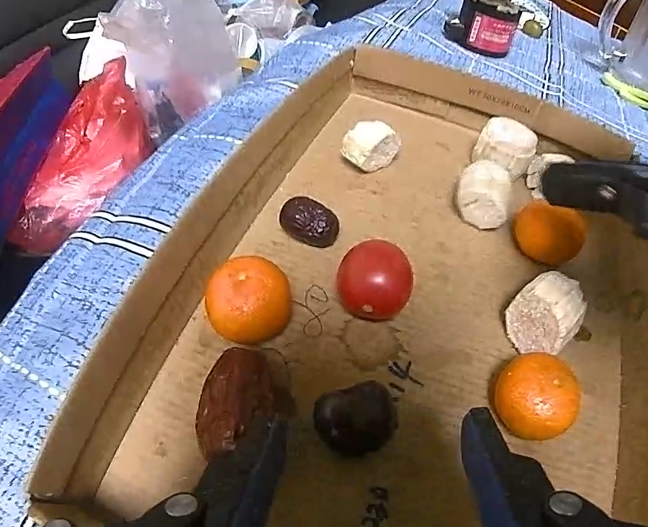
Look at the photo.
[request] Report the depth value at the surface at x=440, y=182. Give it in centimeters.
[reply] 23.8 centimeters, roughly.
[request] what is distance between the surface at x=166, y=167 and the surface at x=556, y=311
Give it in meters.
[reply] About 0.199 meters.
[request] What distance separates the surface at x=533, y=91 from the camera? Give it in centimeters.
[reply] About 33.4 centimeters from the camera.
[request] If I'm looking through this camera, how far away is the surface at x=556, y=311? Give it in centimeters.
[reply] Close to 15.3 centimeters.
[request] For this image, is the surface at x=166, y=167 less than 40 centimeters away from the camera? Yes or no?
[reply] Yes
